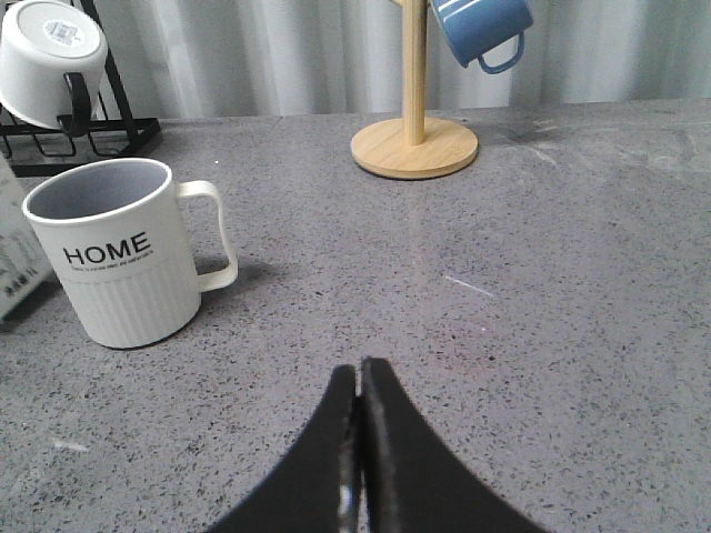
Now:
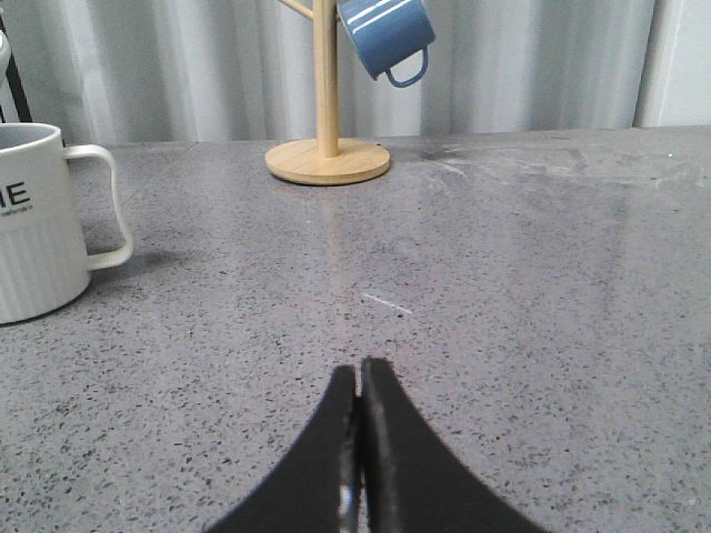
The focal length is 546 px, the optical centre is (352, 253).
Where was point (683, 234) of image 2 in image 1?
out of view
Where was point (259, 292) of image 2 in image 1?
[354, 320]
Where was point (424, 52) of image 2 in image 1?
[520, 36]
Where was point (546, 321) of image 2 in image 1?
[641, 374]
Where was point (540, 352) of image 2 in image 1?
[634, 414]
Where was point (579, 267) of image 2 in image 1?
[679, 302]
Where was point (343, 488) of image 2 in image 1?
on the gripper
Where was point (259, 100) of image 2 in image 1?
[341, 68]
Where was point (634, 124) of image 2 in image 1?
out of view
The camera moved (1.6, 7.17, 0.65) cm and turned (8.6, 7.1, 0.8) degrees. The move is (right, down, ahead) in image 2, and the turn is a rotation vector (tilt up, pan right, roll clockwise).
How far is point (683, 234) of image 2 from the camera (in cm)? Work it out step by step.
In image 1: out of view, so can't triangulate
Estimated depth: about 39.1 cm
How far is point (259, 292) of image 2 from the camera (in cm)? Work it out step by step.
In image 1: (354, 320)
Lens distortion: small
Without the rotation = (354, 320) rotated by (-8.6, -7.1, -0.8) degrees = (286, 407)
Shift in y = 407 - 292 = 115 px
Pixels from centre = 407 - 253 = 154 px
Depth = (focal length * move down - pixels from centre * move ahead) / shift = (546 * 7.17 - 154 * 0.65) / 115 = (3914.82 - 100.1) / 115 = 3814.72 / 115 = 33.2 cm
